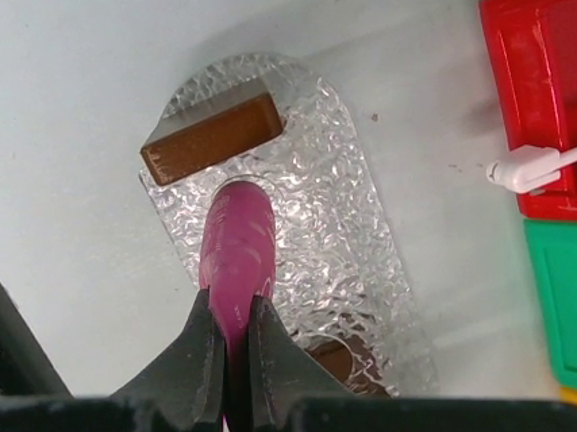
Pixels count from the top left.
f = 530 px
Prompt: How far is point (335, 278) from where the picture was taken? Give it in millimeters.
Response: That's 334 mm.

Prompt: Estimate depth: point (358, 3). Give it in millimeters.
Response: The camera is 286 mm from point (358, 3).

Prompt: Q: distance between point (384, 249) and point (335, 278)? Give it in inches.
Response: Just about 1.4 in.

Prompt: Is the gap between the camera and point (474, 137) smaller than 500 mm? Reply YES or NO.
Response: YES.

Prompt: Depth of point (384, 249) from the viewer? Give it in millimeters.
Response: That's 333 mm.

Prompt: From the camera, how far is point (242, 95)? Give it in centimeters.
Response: Depth: 23.7 cm.

